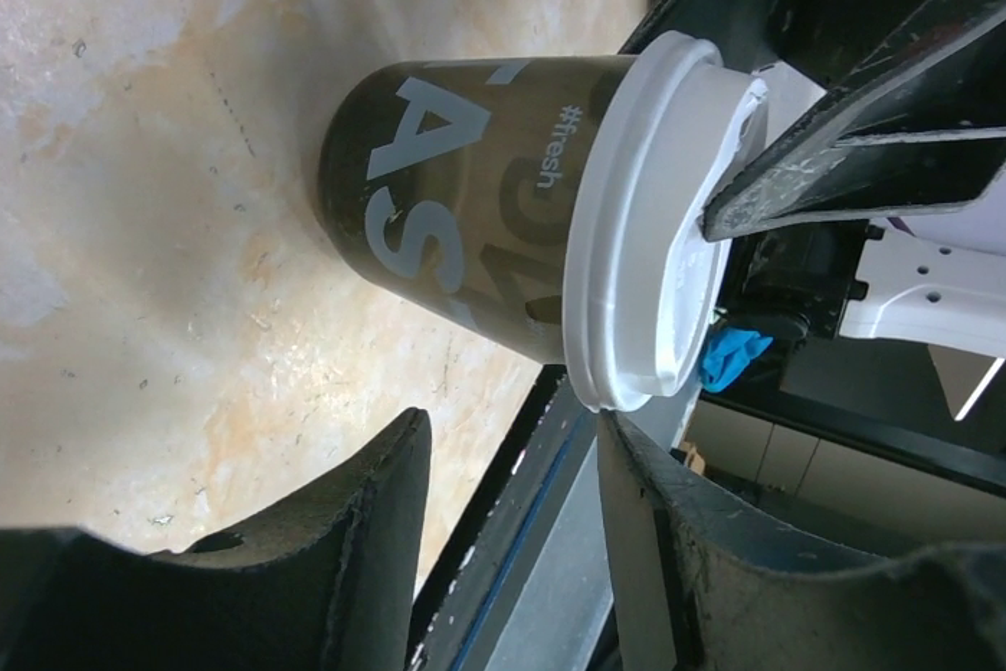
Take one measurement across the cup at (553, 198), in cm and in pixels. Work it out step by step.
Actual span: about 11.6 cm
Endpoints: (326, 139), (729, 245)
Apparent span = sqrt((729 - 326)^2 + (245 - 139)^2) = 417 px
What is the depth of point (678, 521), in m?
0.082
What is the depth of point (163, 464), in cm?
15.7
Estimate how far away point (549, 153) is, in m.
0.129
